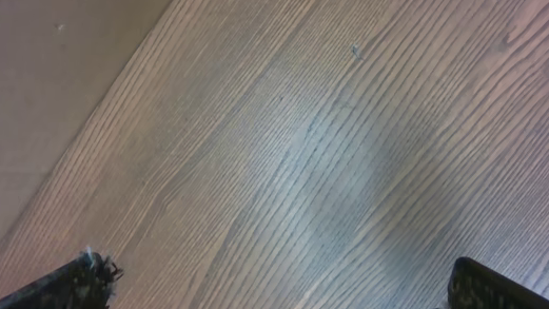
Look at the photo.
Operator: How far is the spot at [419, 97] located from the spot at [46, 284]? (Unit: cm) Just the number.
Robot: 38.8
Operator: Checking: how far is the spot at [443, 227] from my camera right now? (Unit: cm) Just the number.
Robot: 37.0
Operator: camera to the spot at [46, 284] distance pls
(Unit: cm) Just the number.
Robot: 7.5
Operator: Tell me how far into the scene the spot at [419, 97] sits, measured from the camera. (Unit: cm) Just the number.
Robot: 38.4
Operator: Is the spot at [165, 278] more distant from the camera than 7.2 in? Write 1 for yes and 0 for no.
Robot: 1
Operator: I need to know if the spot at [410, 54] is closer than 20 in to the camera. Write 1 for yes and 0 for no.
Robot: 1
